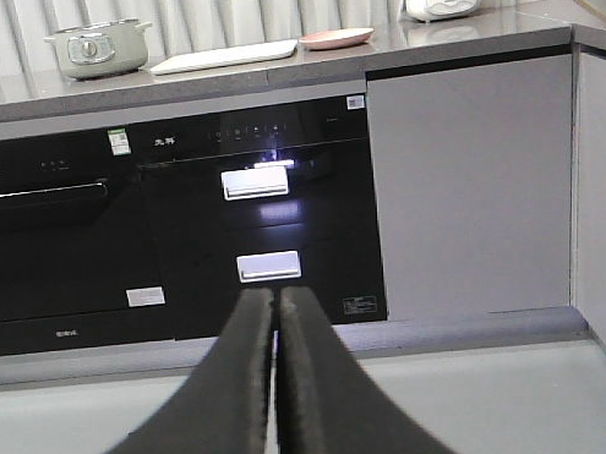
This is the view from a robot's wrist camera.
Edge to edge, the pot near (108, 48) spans 15 centimeters.
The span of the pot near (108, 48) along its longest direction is 24 centimeters.
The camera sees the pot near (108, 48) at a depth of 162 centimeters.
